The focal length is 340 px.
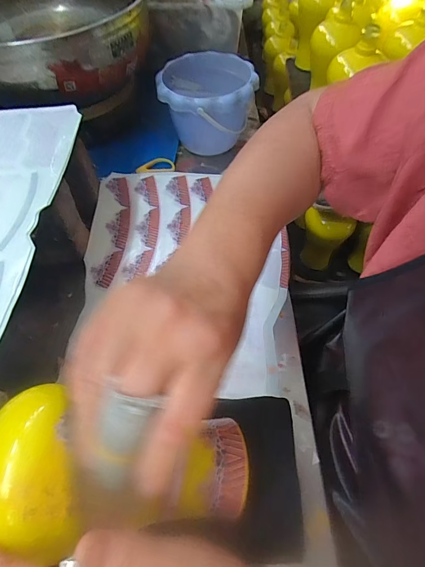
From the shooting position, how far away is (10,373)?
1.259ft

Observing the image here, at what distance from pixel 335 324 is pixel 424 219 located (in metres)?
0.276

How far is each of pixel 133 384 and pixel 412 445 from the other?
0.190 metres

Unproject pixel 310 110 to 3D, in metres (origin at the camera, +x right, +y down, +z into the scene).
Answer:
(0.085, -0.149, 0.293)

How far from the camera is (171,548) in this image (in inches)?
7.02

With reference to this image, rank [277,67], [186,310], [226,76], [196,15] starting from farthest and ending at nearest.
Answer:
[277,67] > [196,15] > [226,76] > [186,310]

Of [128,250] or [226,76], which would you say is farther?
[226,76]

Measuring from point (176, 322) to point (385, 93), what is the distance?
0.730ft

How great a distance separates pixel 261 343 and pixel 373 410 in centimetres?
16.0

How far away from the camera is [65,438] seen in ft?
0.642

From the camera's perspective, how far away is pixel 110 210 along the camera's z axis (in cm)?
52.0

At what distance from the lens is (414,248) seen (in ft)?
0.794

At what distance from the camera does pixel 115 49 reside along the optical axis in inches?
18.43

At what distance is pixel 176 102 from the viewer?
506mm

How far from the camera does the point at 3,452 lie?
8.23 inches

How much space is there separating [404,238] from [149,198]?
39.5 centimetres

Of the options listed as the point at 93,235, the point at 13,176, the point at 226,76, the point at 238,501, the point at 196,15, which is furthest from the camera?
the point at 196,15

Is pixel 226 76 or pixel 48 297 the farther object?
pixel 226 76

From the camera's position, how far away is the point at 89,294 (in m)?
0.448

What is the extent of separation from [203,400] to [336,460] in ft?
0.847

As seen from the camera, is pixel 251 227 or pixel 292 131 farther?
pixel 292 131

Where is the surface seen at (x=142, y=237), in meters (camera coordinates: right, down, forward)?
(-0.103, -0.067, 0.500)

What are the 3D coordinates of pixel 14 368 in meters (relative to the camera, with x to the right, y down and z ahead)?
(-0.225, 0.097, 0.387)
